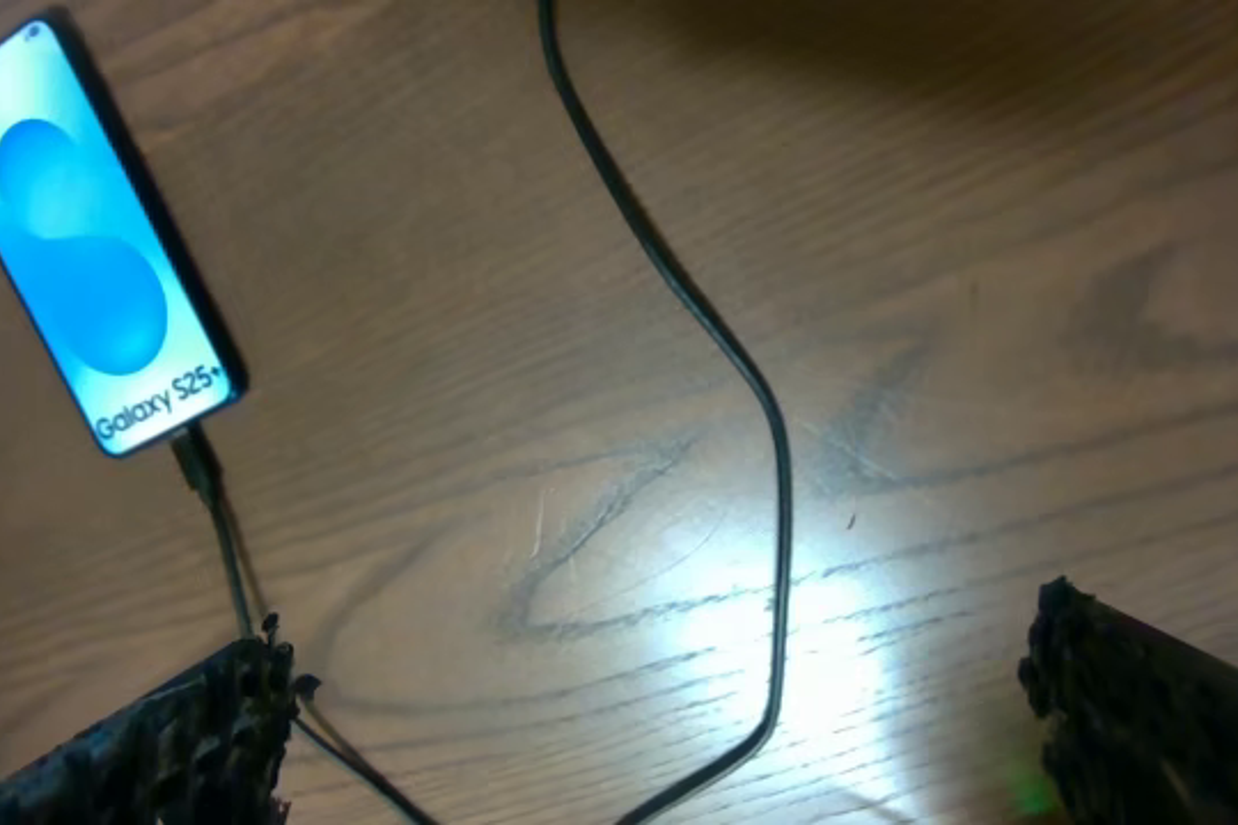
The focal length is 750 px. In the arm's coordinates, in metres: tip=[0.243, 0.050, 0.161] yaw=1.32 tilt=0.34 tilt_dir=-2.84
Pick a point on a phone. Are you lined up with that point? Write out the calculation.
Phone: pixel (26, 124)
Where the gripper would land: (719, 438)
Gap right in the image ≈ -0.266 m
Gap up in the image ≈ 0.115 m
Image right, in the arm's axes = (cos(yaw), sin(yaw)) = (cos(1.32), sin(1.32)) = (0.248, 0.969)
Image up, in the arm's axes = (-sin(yaw), cos(yaw)) = (-0.969, 0.248)
Move = gap right × image right + gap up × image up = -0.266 × (0.248, 0.969) + 0.115 × (-0.969, 0.248) = (-0.177, -0.229) m
Goal = tip + move = (0.243, 0.050) + (-0.177, -0.229) = (0.066, -0.179) m
Distance to move = √((-0.177)² + (-0.229)²) = 0.289 m
Lined up (within 0.02 m)? 0.289 ≥ 0.02, so no
